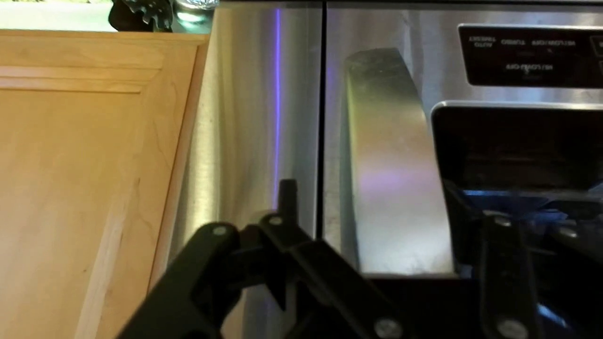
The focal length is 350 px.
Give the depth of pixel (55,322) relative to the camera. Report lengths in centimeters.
25.2 centimeters
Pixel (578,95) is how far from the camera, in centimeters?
20.3 centimeters
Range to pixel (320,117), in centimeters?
20.6 centimeters
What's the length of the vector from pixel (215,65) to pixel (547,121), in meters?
0.206 meters
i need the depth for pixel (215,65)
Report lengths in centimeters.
22.3 centimeters
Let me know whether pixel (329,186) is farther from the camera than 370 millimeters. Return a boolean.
false
